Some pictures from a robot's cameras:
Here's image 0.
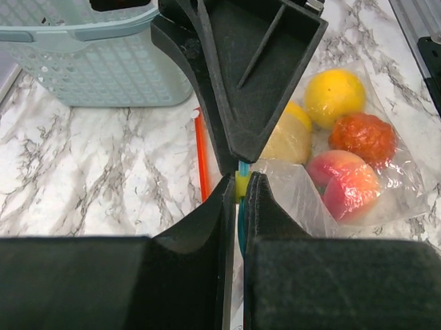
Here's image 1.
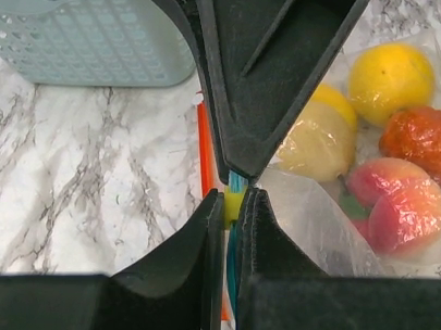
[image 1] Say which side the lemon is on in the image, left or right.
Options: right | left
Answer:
right
